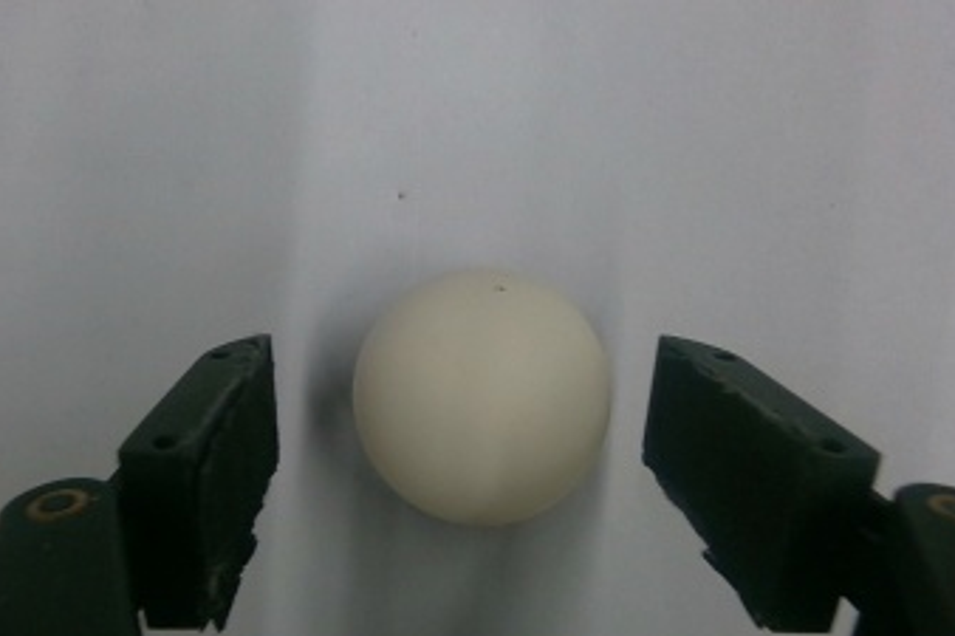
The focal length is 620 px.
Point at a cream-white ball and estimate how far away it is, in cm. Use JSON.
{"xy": [481, 399], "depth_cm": 8.4}
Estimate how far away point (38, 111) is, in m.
0.124
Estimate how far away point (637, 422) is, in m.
0.123
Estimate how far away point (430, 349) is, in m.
0.087
